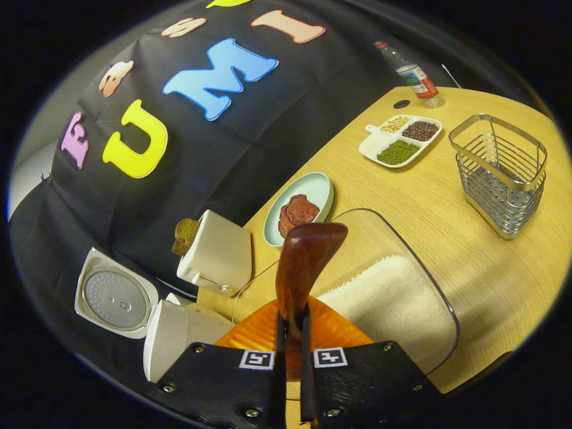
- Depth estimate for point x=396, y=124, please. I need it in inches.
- Approximately 12.8 inches.
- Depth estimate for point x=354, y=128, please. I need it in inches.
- Approximately 19.3 inches.
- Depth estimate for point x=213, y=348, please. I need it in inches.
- Approximately 2.4 inches.
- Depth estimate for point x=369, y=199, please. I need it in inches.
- Approximately 11.9 inches.
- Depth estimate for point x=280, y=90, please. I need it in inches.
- Approximately 21.4 inches.
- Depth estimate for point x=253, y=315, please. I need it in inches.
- Approximately 4.2 inches.
